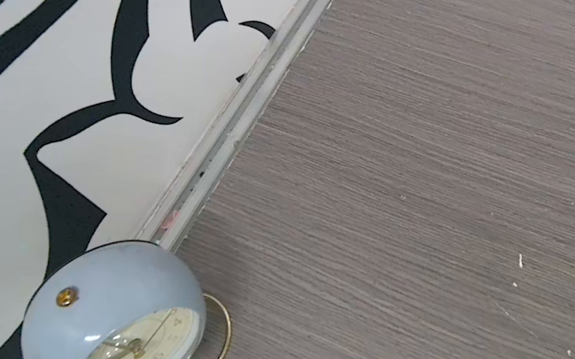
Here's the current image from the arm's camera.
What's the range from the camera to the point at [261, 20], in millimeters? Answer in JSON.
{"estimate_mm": 504}
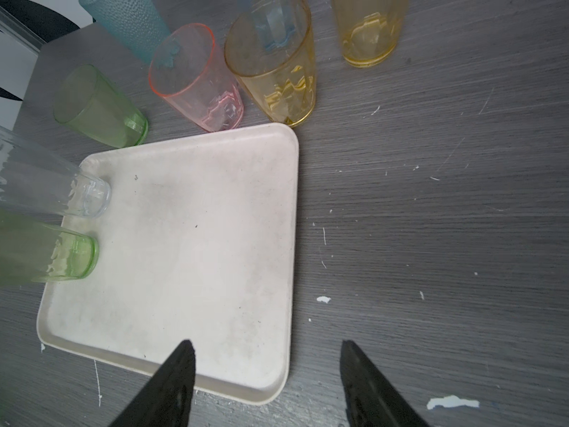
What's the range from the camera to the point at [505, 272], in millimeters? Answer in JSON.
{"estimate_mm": 193}
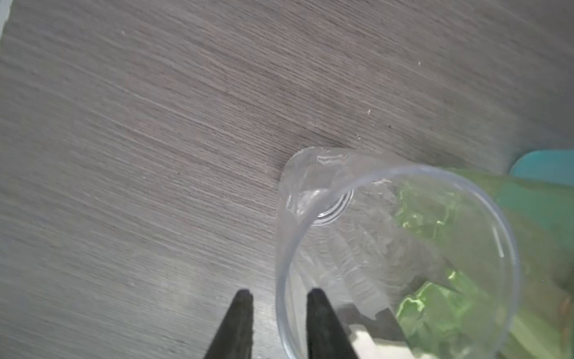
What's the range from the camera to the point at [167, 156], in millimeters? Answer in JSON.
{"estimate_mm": 206}
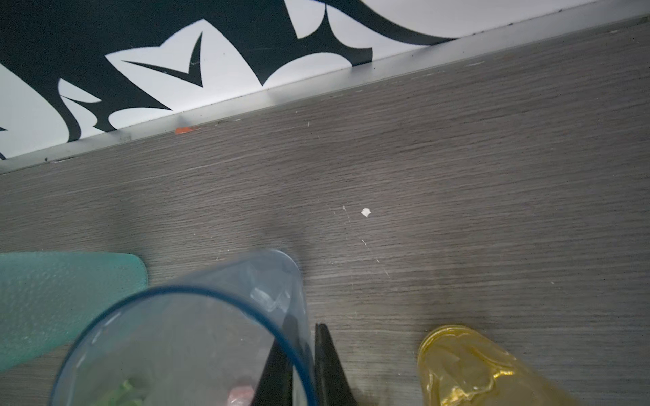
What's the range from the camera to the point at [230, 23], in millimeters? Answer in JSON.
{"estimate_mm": 180}
